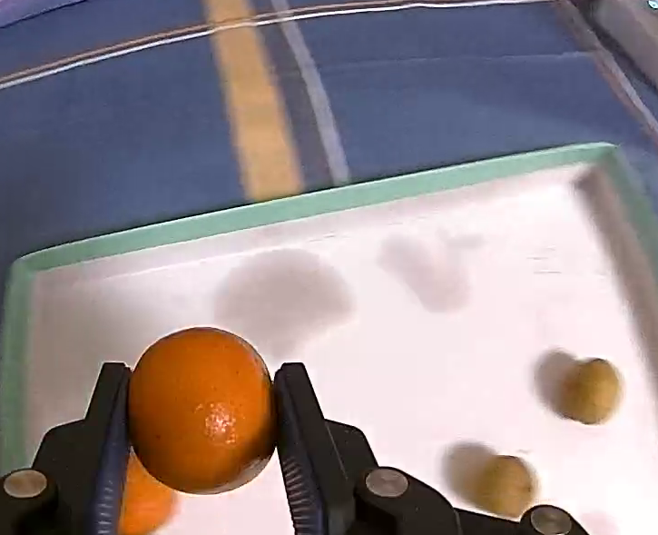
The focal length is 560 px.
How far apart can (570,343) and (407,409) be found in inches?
3.21

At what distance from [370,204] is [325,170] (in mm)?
35

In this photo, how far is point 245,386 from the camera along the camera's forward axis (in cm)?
9.8

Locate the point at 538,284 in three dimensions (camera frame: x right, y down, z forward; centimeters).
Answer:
(9.9, 0.9, 24.7)

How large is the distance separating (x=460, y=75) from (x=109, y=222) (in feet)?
0.680

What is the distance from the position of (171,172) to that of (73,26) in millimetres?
158

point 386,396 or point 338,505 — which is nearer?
point 338,505

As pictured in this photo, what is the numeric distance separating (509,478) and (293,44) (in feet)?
0.824

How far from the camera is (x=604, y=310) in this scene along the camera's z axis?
0.241 metres

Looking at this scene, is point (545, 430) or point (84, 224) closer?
point (545, 430)

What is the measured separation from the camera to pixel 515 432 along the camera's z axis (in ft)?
0.716

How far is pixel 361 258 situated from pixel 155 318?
0.096 meters

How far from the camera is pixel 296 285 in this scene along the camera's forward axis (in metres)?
0.245

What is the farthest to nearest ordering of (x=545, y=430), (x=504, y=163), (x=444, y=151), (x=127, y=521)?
(x=444, y=151) → (x=504, y=163) → (x=545, y=430) → (x=127, y=521)

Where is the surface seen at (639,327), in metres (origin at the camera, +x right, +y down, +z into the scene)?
(0.151, 0.030, 0.237)

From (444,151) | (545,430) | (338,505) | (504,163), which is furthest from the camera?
(444,151)

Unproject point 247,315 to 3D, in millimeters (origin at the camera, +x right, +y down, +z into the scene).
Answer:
(-35, 21, 239)

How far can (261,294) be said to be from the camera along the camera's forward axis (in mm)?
242

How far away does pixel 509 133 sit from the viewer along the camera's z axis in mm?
281

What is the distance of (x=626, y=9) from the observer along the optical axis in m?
0.301

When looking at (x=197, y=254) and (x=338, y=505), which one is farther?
(x=197, y=254)

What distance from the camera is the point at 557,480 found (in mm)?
209

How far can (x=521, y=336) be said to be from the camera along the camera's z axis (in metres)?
0.237
